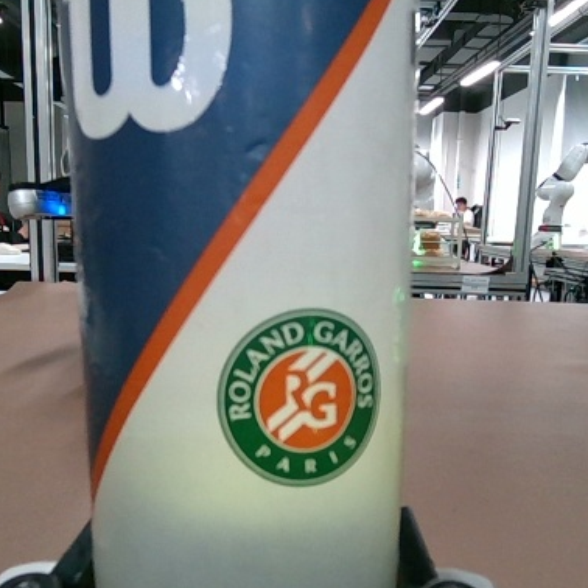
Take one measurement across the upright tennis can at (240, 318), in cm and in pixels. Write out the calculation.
Actual size ≈ 5.6 cm
Edges: (81, 318), (406, 318)
Size in the image = 406 - 81 = 325 px
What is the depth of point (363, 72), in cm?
9.0
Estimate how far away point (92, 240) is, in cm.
9.8
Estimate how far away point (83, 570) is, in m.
0.123
